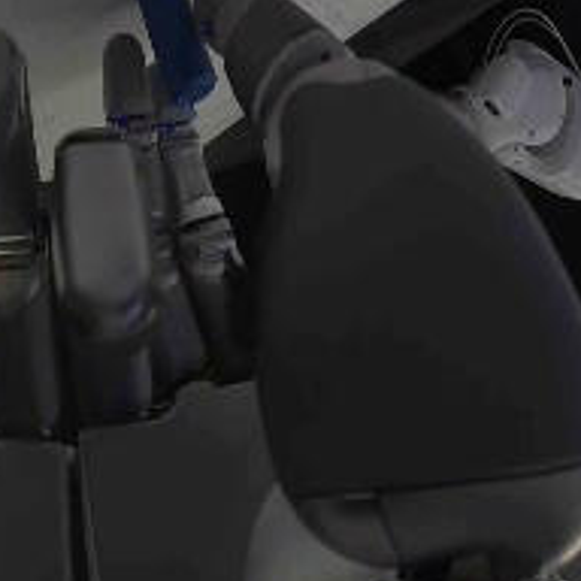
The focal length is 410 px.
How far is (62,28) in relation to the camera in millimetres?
105

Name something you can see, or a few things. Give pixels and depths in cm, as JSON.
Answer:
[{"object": "peg", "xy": [173, 34], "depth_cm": 10.3}]

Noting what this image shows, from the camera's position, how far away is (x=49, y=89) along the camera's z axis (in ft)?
0.445

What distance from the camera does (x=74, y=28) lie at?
0.109 metres

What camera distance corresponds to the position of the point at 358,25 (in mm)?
312

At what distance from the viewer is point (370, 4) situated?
0.877 ft

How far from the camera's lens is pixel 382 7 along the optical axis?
0.982ft

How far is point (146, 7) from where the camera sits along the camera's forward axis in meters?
0.103
